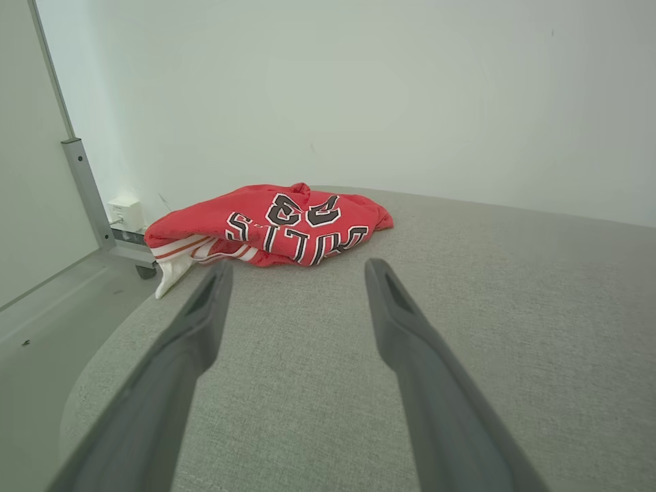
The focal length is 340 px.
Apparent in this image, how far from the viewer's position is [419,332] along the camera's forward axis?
0.080 meters

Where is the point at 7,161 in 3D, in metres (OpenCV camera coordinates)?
(-0.650, -0.175, 0.597)

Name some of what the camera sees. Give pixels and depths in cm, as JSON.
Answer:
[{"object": "wall socket", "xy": [125, 211], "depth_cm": 91.7}, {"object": "metal-framed panel", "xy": [83, 184], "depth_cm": 76.2}]

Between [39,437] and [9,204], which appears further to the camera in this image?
[9,204]

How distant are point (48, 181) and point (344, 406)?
83.6 cm

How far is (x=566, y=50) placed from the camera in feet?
1.840

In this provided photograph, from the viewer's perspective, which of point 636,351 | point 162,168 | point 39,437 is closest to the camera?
point 636,351

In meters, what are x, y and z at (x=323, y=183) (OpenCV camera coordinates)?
(-0.010, -0.141, 0.759)

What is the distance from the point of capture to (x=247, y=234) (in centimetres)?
31.7

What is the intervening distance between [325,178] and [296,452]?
61.9 cm

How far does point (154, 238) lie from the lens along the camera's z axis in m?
0.321

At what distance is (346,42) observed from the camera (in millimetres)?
633

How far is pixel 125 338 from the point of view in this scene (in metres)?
0.282

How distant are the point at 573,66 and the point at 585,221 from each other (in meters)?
0.288

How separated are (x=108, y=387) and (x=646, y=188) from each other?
0.848 m

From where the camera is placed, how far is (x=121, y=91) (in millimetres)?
792

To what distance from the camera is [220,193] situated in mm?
843

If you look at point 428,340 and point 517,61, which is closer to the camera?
point 428,340
